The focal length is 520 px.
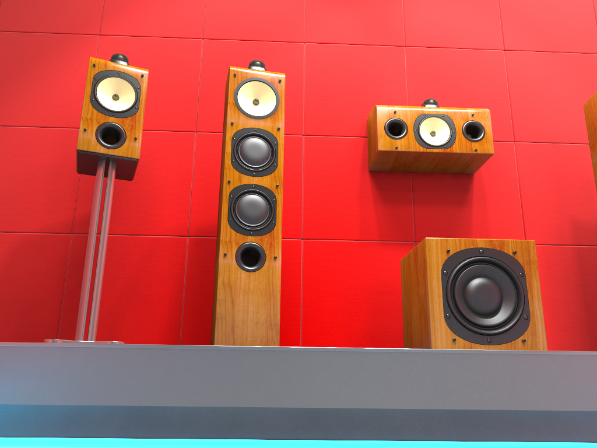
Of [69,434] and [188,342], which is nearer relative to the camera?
[69,434]

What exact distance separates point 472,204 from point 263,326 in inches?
48.3

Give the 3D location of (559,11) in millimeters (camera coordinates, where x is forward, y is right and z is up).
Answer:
(2667, 1346, 1096)

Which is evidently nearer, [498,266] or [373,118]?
[498,266]

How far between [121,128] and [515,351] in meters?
1.43

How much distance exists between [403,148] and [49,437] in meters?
1.63

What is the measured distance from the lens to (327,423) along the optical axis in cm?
152

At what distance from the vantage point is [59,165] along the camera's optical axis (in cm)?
232

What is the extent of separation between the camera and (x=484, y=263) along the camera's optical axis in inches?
65.1

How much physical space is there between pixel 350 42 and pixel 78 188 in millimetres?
1467

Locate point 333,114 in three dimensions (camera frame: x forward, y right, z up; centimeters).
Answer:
(245, 16, 52)

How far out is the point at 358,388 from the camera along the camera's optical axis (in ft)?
4.44

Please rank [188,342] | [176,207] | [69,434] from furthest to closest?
[176,207] > [188,342] > [69,434]

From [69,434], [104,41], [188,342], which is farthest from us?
[104,41]

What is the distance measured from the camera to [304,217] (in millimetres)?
2303

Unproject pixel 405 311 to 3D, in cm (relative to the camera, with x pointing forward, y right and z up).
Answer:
(189, 39, -32)

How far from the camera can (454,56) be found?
2.57m

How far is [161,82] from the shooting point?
2457 mm

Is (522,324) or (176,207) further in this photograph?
(176,207)

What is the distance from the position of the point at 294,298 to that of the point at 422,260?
2.28 feet

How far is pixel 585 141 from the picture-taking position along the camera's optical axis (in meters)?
2.47

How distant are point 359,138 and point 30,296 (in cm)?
159

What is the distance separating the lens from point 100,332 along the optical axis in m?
2.13
